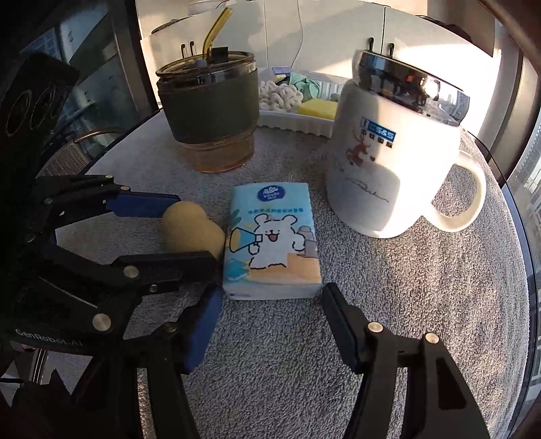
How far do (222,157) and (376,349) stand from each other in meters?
0.182

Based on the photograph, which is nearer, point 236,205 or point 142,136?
point 236,205

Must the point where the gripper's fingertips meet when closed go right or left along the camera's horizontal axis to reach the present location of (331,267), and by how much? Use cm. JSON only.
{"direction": "right", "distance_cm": 3.9}

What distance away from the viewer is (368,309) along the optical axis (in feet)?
0.374

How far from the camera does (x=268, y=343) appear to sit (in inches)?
4.24

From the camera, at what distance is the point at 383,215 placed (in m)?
0.122

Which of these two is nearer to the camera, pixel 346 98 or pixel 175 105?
pixel 346 98

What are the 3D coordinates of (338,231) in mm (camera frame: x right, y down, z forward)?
(50, -2, 149)

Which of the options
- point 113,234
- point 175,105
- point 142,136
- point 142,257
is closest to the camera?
point 142,257

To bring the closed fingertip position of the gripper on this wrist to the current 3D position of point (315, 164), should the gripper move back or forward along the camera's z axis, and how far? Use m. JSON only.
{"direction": "forward", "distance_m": 0.063}

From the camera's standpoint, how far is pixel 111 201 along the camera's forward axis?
110 millimetres

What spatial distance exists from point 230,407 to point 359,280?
0.373 ft

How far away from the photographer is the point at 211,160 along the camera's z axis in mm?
178

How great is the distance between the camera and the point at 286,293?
111 mm

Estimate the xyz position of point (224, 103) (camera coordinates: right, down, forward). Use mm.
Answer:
(-35, -98, 130)

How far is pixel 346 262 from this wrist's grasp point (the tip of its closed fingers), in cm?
5.3

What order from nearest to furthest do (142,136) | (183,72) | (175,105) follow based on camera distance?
(183,72) < (175,105) < (142,136)

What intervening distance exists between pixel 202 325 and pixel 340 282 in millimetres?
88

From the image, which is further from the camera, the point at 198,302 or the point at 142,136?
the point at 142,136

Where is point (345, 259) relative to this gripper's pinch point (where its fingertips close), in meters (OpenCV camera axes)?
(0.049, -0.019, 0.006)

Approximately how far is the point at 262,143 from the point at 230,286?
17.5 cm

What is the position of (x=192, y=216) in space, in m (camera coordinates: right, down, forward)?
(-0.048, -0.011, 0.120)

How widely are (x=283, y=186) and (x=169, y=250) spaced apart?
0.281 ft

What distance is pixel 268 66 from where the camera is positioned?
567 millimetres

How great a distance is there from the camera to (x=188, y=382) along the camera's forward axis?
93 mm

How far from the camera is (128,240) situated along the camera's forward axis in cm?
15.3

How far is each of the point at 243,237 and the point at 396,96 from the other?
0.369 ft
